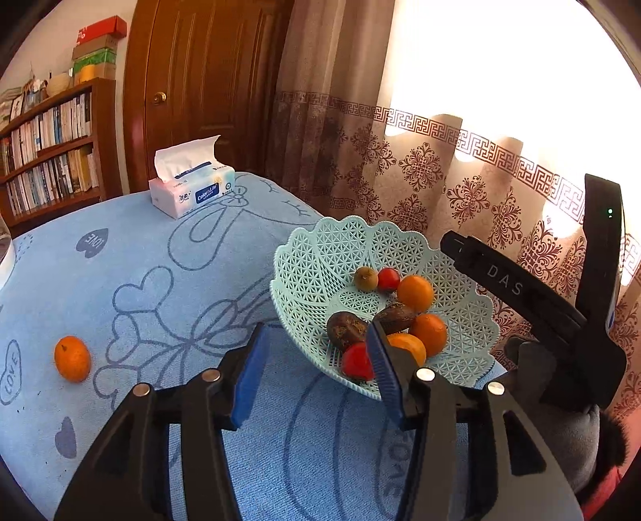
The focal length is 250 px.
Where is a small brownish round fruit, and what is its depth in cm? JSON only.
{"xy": [365, 279], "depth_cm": 25.4}
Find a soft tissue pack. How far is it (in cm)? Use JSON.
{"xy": [192, 188], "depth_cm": 32.5}
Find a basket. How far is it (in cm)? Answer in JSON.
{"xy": [321, 257], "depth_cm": 26.0}
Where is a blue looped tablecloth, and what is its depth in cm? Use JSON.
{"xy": [120, 261], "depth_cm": 23.3}
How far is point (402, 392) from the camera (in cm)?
6.9
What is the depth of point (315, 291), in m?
0.241
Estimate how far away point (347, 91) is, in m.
0.746
